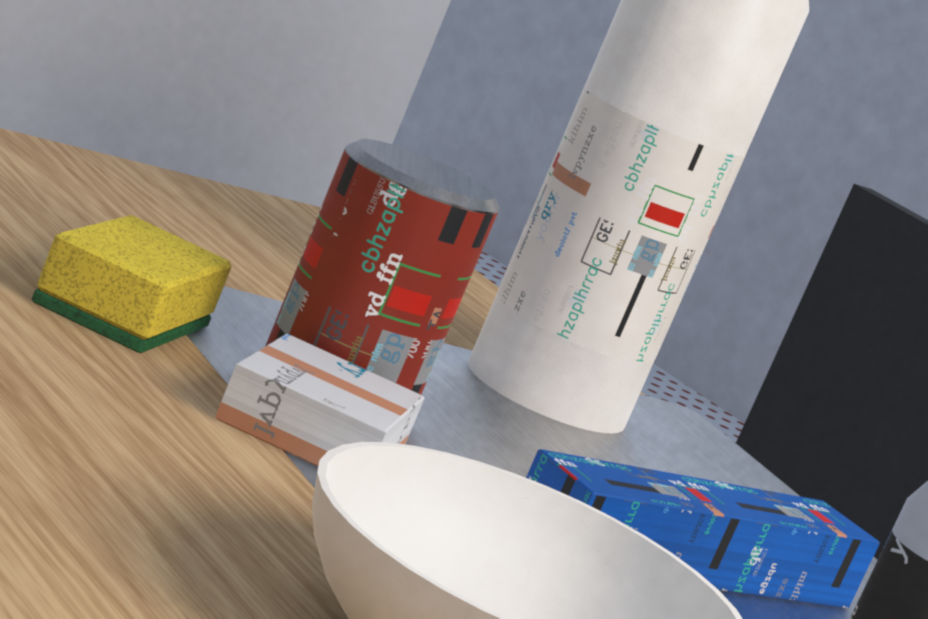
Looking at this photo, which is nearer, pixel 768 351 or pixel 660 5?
pixel 660 5

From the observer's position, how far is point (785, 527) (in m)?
1.023

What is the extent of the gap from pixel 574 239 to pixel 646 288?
1.70 inches

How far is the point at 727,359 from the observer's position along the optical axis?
17.972ft

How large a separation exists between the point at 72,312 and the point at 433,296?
0.156 meters

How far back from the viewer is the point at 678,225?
1161 mm

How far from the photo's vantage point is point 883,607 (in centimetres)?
89.0

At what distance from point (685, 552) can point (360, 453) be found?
216mm

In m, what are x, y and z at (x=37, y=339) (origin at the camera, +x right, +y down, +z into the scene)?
(-0.176, 0.012, 0.971)

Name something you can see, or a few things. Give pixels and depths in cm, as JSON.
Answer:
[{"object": "box", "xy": [725, 528], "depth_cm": 100.3}]

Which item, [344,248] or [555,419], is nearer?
[344,248]

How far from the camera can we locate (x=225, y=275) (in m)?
1.075

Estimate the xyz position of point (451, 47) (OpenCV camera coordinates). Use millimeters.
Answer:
(-34, -698, 6278)

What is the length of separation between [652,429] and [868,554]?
20.3cm

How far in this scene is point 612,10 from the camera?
5.879m

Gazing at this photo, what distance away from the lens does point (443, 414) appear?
43.55 inches

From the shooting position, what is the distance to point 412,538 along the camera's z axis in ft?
2.800

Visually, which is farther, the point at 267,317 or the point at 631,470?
the point at 267,317
